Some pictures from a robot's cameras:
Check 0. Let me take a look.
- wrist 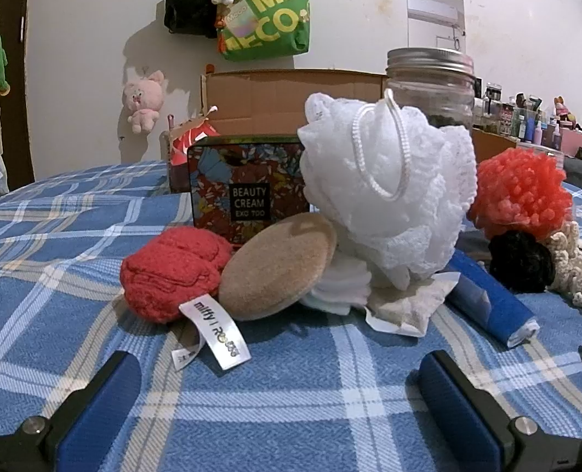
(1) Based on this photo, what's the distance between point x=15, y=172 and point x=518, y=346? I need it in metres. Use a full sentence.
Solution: Going straight from point x=15, y=172 to point x=518, y=346 covers 1.721 meters.
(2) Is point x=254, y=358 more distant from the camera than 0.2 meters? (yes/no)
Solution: no
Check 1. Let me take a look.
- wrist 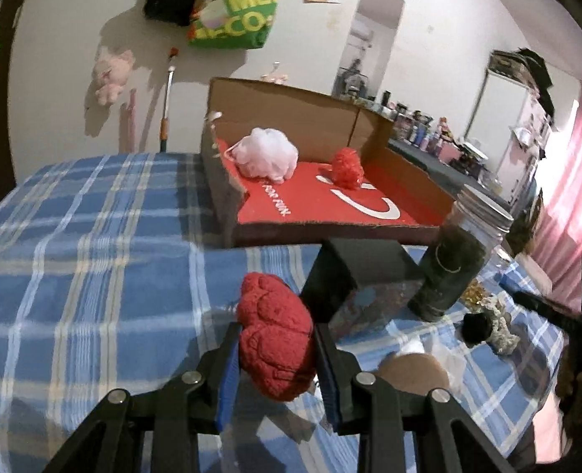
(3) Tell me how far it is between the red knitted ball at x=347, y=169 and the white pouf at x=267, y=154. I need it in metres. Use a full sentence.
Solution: The vector from the red knitted ball at x=347, y=169 to the white pouf at x=267, y=154 has a length of 0.147 meters.
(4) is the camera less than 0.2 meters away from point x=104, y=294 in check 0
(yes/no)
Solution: yes
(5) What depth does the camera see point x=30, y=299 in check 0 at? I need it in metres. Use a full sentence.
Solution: Measured from the camera, point x=30, y=299 in check 0 is 0.130 meters away.
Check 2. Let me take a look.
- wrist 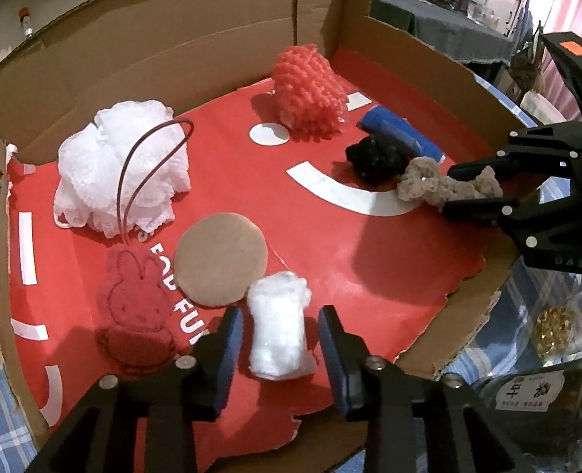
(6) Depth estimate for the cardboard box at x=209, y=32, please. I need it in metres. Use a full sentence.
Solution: The estimated depth of the cardboard box at x=209, y=32 from the camera is 0.165 meters.
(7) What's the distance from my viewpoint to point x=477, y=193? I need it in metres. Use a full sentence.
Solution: In camera coordinates, point x=477, y=193 has a depth of 0.146 meters.
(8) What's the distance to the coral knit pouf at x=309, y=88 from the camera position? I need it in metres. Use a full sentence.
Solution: Along the camera's viewing axis, the coral knit pouf at x=309, y=88 is 0.171 meters out.
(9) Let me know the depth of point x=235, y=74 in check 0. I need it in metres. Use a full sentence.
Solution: The camera's distance to point x=235, y=74 in check 0 comes out to 0.477 meters.
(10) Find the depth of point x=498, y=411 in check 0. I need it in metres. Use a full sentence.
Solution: The range from the camera to point x=498, y=411 in check 0 is 0.065 meters.
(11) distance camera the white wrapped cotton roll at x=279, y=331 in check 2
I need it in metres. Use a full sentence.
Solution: The camera is separated from the white wrapped cotton roll at x=279, y=331 in check 2 by 0.113 meters.
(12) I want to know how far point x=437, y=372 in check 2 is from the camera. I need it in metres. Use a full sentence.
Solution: The estimated depth of point x=437, y=372 in check 2 from the camera is 0.090 meters.
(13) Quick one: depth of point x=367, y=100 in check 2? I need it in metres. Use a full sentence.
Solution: The depth of point x=367, y=100 in check 2 is 0.240 meters.
